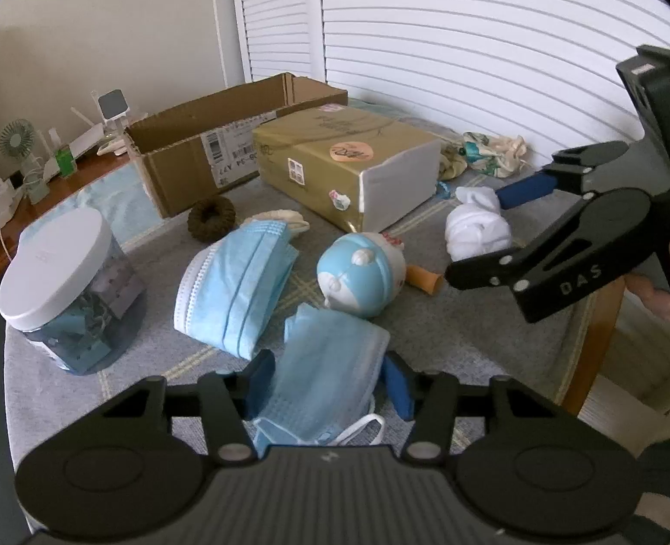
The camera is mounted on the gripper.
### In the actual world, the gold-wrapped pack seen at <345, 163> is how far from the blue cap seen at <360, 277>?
83 millimeters

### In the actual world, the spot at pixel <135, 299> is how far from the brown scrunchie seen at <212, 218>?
95 millimeters

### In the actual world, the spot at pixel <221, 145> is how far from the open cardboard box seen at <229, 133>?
13 millimeters

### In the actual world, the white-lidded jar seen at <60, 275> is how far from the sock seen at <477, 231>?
253 millimeters

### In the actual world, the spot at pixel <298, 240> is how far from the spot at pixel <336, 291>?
83 millimeters

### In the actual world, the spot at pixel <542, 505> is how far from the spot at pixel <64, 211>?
500 millimeters

